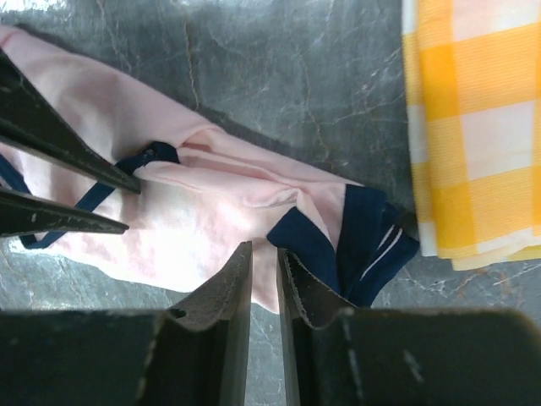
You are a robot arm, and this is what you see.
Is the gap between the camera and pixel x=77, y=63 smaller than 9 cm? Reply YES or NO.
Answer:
NO
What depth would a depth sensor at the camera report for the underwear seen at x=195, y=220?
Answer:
Maybe 15.8 cm.
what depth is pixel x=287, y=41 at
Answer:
It's 13.4 cm away.
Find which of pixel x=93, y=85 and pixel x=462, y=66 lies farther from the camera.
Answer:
It's pixel x=93, y=85.
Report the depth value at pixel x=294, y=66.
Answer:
I'd say 13.7 cm.
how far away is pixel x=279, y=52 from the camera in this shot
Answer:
Maybe 13.6 cm.
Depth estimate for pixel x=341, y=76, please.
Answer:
Approximately 13.5 cm.
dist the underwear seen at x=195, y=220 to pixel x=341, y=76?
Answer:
Looks like 9.1 cm.
